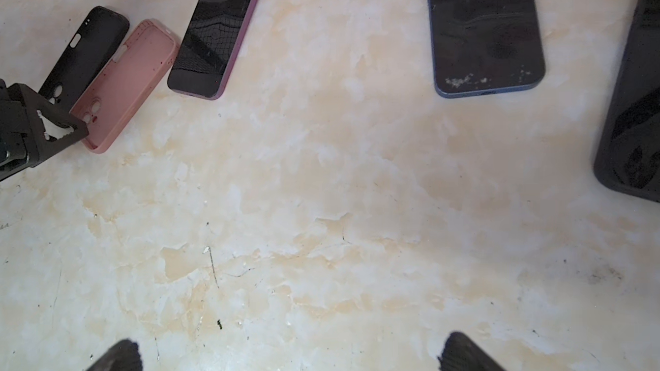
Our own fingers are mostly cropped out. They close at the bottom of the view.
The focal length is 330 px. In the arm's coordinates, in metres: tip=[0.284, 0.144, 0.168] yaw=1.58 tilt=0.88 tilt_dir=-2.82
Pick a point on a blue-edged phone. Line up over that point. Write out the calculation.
Blue-edged phone: at (485, 7)
Going straight down, the gripper lands at: (364, 320)
Gap right in the image: about 0.111 m
Gap up in the image: about 0.208 m
Image right, in the arm's axes = (cos(yaw), sin(yaw)) = (cos(1.58), sin(1.58)) = (-0.009, 1.000)
Image up, in the arm's axes = (-sin(yaw), cos(yaw)) = (-1.000, -0.009)
Move = gap right * image right + gap up * image up = 0.111 * (-0.009, 1.000) + 0.208 * (-1.000, -0.009) = (-0.209, 0.109) m
Target = tip + move = (0.284, 0.144) + (-0.209, 0.109) = (0.075, 0.253) m
Length of the move = sqrt((-0.209)^2 + 0.109^2) = 0.236 m
Lined up before moving (within 0.02 m)? 0.236 >= 0.02, so no
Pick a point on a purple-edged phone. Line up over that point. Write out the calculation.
Purple-edged phone: at (214, 32)
Going straight down, the gripper lands at: (364, 320)
Gap right in the image: about -0.131 m
Gap up in the image: about 0.258 m
Image right, in the arm's axes = (cos(yaw), sin(yaw)) = (cos(1.58), sin(1.58)) = (-0.009, 1.000)
Image up, in the arm's axes = (-sin(yaw), cos(yaw)) = (-1.000, -0.009)
Move = gap right * image right + gap up * image up = -0.131 * (-0.009, 1.000) + 0.258 * (-1.000, -0.009) = (-0.257, -0.133) m
Target = tip + move = (0.284, 0.144) + (-0.257, -0.133) = (0.027, 0.011) m
Length of the move = sqrt((-0.257)^2 + (-0.133)^2) = 0.289 m
Lined up before moving (within 0.02 m)? 0.289 >= 0.02, so no
